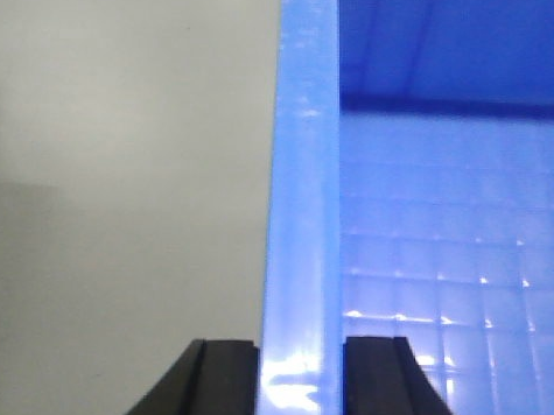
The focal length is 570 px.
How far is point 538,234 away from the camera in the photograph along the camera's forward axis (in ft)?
0.95

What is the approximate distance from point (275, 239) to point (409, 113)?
218 mm

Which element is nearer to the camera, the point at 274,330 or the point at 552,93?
the point at 274,330

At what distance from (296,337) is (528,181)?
0.827 feet

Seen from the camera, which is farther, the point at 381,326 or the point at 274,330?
the point at 381,326

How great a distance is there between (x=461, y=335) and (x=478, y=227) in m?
0.06

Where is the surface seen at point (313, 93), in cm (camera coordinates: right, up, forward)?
(0.8, 2.5, 12.8)

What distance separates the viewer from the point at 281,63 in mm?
152

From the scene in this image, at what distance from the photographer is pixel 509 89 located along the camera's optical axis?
0.31m

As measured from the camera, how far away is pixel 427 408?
0.09m

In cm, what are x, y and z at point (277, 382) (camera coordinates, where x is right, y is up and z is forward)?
(0.0, -3.2, 10.6)

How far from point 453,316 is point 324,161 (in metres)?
0.19

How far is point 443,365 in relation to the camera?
0.891 feet

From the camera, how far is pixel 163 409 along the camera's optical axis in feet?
0.28

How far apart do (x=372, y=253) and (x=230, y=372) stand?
212 millimetres

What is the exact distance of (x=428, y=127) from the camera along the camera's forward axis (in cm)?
30.7

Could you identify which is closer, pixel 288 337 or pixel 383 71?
pixel 288 337

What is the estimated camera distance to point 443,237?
0.29 meters

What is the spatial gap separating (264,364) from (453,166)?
23.3 cm

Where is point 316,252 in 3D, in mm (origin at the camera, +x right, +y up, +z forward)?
(7, -8, 104)

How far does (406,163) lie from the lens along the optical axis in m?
0.31
